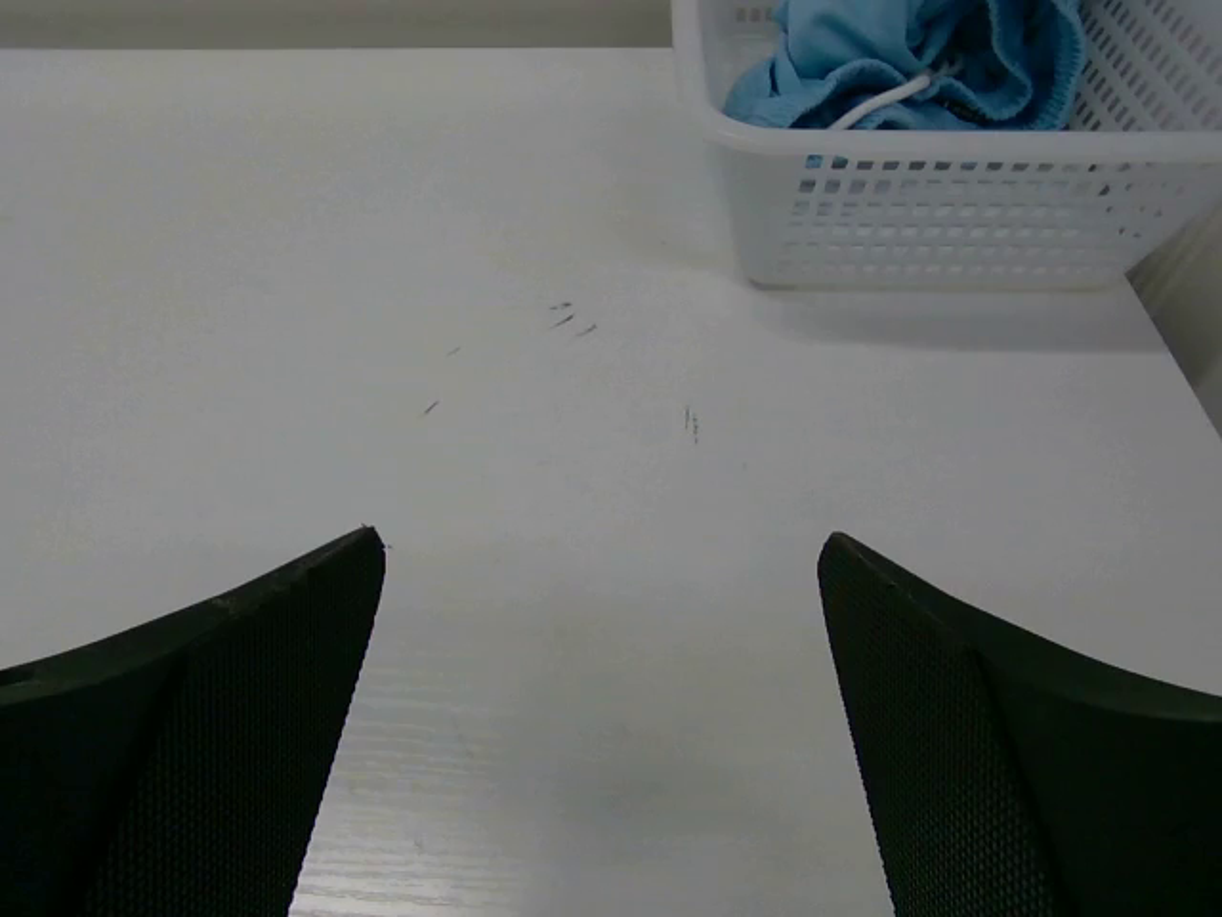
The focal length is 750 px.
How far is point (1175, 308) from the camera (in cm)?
38.4
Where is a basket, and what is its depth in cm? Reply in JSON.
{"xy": [833, 209], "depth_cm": 32.7}
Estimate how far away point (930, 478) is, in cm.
30.8
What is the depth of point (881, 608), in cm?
11.4
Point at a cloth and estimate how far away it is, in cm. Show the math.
Position in the image: (1007, 58)
Edges: (757, 64), (1083, 64)
Apparent size = 1083 − 757 = 326 px
True size ≈ 17.5 cm
Depth = focal length × true size ÷ apparent size = 750 × 17.5 ÷ 326 = 40.3 cm
